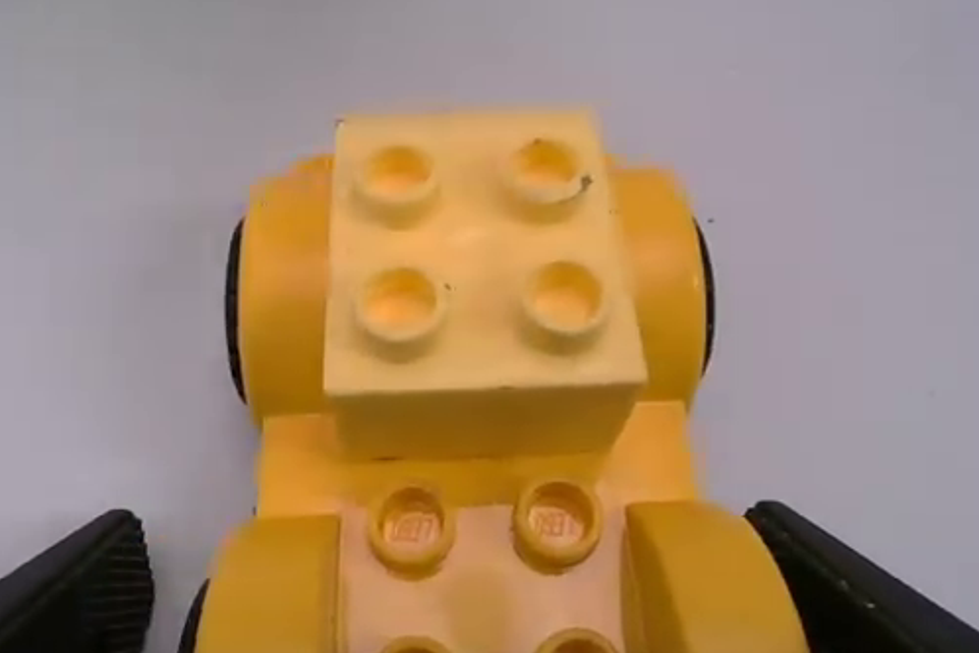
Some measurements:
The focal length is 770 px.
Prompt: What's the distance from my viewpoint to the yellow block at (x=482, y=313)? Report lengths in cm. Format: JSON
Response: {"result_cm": 7.9}

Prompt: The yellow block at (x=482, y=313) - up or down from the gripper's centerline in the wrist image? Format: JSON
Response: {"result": "up"}

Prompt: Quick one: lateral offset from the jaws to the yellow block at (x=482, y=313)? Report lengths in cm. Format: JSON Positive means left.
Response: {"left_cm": -0.4}

